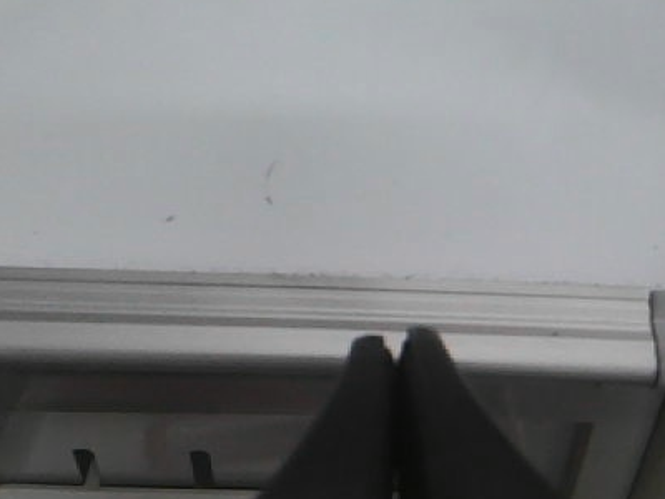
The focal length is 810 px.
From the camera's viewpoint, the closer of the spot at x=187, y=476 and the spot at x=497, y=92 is the spot at x=497, y=92.
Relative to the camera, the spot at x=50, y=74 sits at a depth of 19 cm.
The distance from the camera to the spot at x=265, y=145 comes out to 19 cm.
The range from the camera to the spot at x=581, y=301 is 18 cm.
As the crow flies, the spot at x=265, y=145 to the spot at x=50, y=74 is 5 cm.
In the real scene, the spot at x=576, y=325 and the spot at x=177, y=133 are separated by 10 cm, point to point.
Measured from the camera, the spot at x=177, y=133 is 19 cm away.
